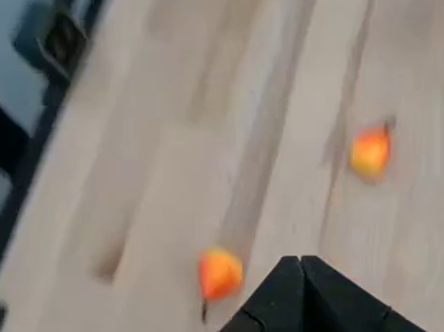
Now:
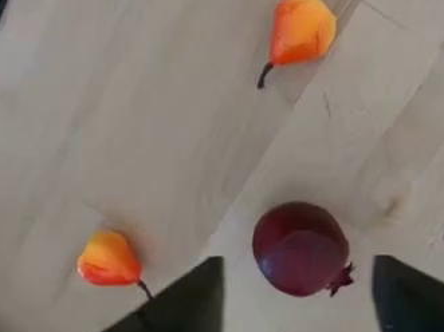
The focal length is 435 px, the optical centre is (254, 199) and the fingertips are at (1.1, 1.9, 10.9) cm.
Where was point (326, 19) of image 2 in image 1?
[234, 262]
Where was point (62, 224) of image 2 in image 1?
out of view
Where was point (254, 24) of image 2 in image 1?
[187, 279]
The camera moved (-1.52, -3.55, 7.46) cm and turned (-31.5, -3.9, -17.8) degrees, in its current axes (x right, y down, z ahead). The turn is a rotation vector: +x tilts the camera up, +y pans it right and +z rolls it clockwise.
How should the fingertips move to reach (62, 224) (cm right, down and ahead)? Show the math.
Same point in image 1: out of view, so can't triangulate
Depth by eye ≈ 26.6 cm
Right of the camera = (x - centre x) × depth / focal length = (62 - 254) × 26.6 / 435 = -11.7 cm
Down from the camera = (y - centre y) × depth / focal length = (224 - 199) × 26.6 / 435 = 1.5 cm
Offset = (right, down, depth) - fingertips = (-11.7, 1.5, 26.6) - (1.1, 1.9, 10.9) = (-12.8, -0.4, 15.7) cm
Between the fingers? no
